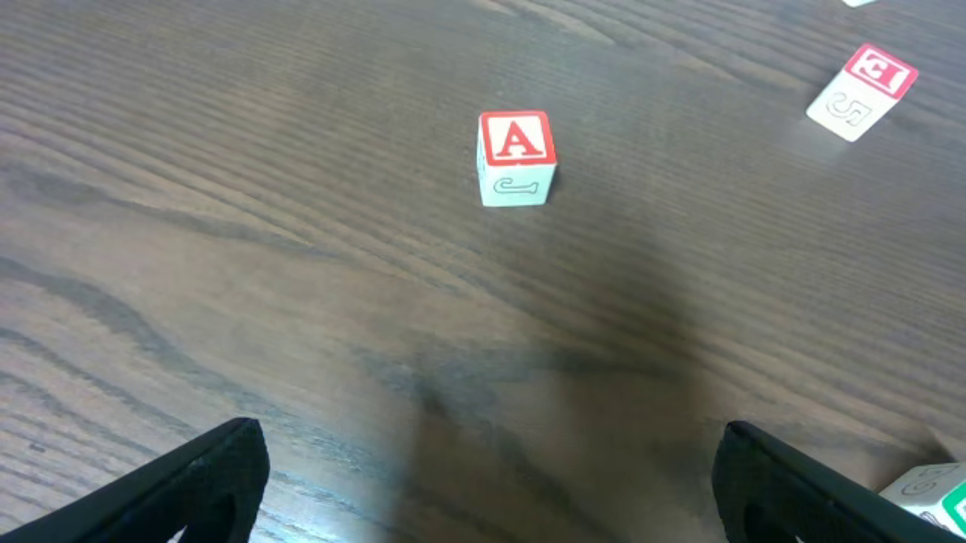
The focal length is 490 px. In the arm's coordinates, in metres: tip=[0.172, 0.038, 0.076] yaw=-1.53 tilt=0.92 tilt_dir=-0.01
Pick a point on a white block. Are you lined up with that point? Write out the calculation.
White block: at (515, 138)
Where the gripper would land if it went straight down: (467, 476)
Offset right in the picture ~ 0.016 m
Offset up in the picture ~ 0.130 m
Picture right, in the arm's axes = (cos(yaw), sin(yaw)) = (cos(-1.53), sin(-1.53)) = (0.041, -0.999)
Picture up, in the arm's axes = (-sin(yaw), cos(yaw)) = (0.999, 0.041)
Move = offset right * picture right + offset up * picture up = 0.016 * (0.041, -0.999) + 0.130 * (0.999, 0.041) = (0.131, -0.011) m
Goal = tip + move = (0.172, 0.038) + (0.131, -0.011) = (0.303, 0.027) m
Length of the move = sqrt(0.131**2 + (-0.011)**2) = 0.131 m
Lined up (within 0.02 m)? 0.131 >= 0.02, so no
